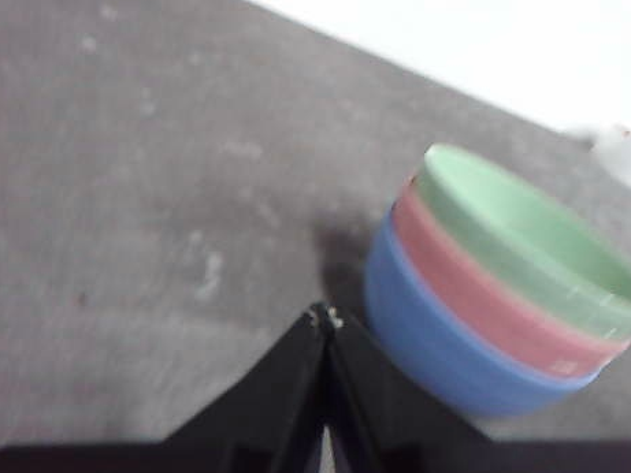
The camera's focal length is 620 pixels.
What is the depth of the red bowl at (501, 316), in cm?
30.1
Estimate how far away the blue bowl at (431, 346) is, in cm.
32.1
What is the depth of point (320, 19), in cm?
85.7
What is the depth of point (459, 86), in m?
0.995
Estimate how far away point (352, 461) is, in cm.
9.4
